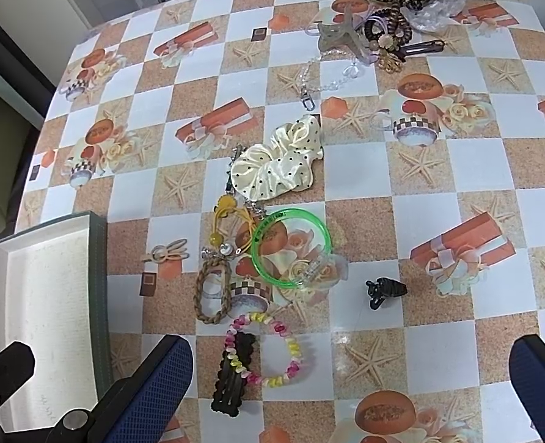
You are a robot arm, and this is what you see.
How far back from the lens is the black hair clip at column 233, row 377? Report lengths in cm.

32.3 cm from the camera.

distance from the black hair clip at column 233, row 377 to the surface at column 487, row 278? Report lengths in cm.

It's about 25.4 cm.

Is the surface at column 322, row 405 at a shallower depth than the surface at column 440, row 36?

Yes

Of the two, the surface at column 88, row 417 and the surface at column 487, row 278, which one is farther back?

I think the surface at column 487, row 278.

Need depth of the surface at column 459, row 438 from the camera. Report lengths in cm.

About 26.2 cm.

